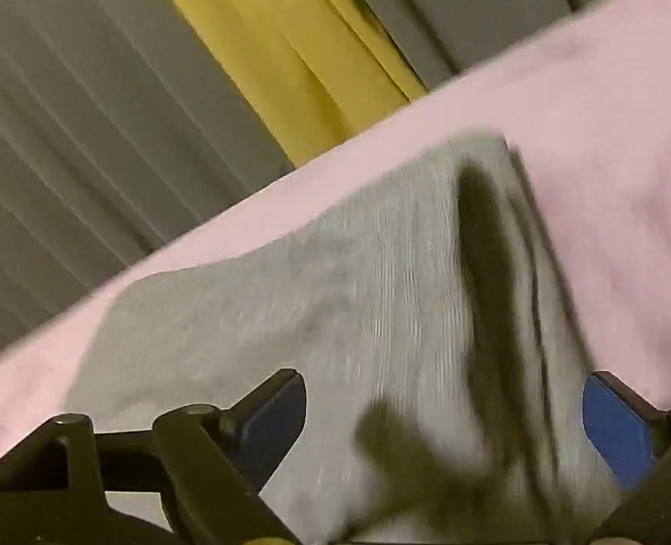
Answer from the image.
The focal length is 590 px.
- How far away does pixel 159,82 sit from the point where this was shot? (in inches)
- Approximately 42.1 in.
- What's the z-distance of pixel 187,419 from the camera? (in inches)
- Approximately 3.8 in.
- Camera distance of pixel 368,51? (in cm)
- Approximately 101.4 cm.
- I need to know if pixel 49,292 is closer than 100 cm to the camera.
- Nope.
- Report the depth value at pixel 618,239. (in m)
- Approximately 0.234 m.
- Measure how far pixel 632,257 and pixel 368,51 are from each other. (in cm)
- Approximately 88.7 cm.
